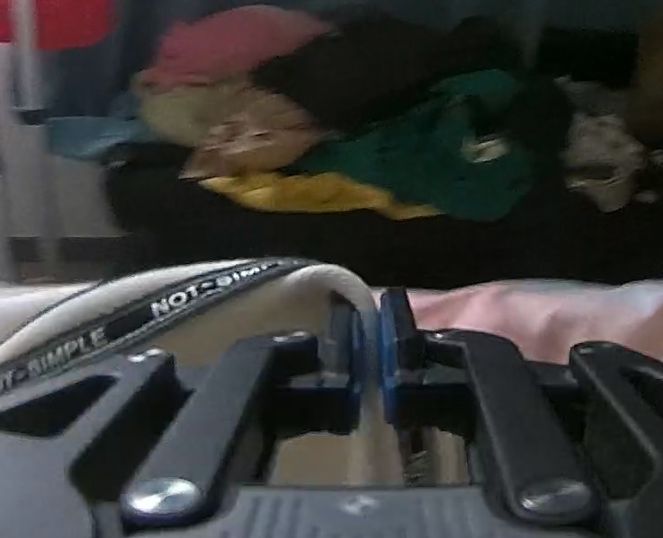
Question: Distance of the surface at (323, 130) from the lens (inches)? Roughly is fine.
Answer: Around 42 in.

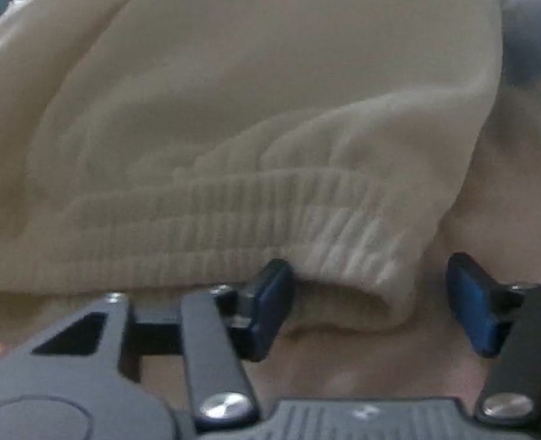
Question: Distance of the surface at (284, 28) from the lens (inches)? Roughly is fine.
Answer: Around 7 in.

